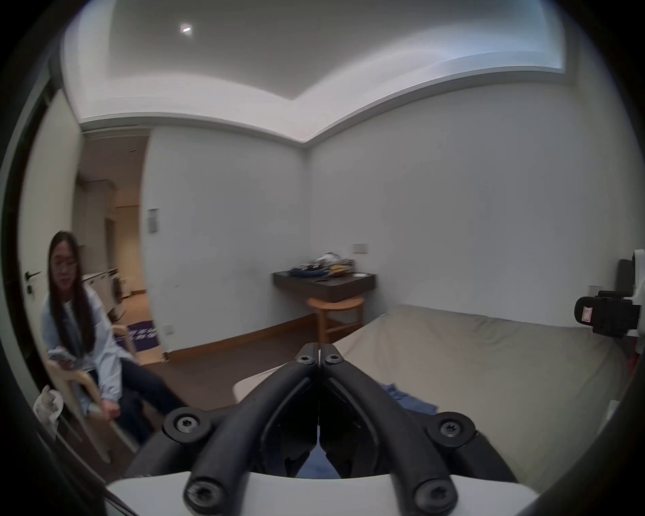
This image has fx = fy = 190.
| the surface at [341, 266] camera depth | 180 centimetres. |
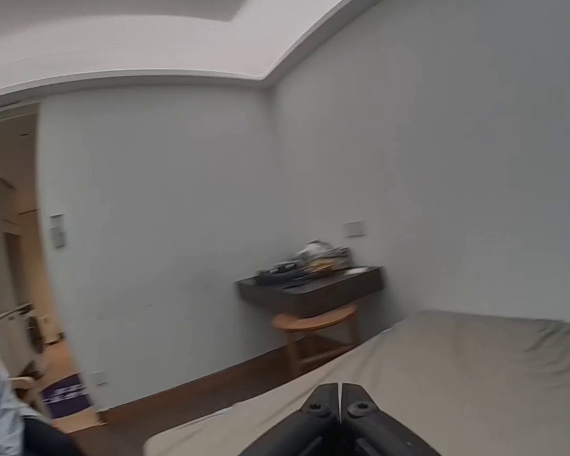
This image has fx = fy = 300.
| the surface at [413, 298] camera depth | 156 centimetres. |
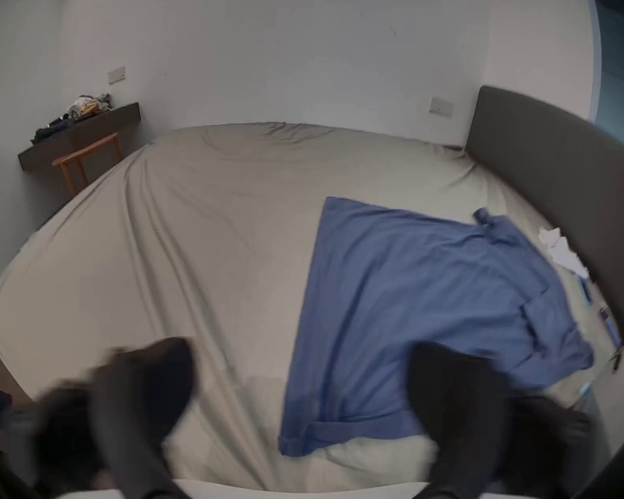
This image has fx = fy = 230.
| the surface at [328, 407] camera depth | 24 centimetres. |
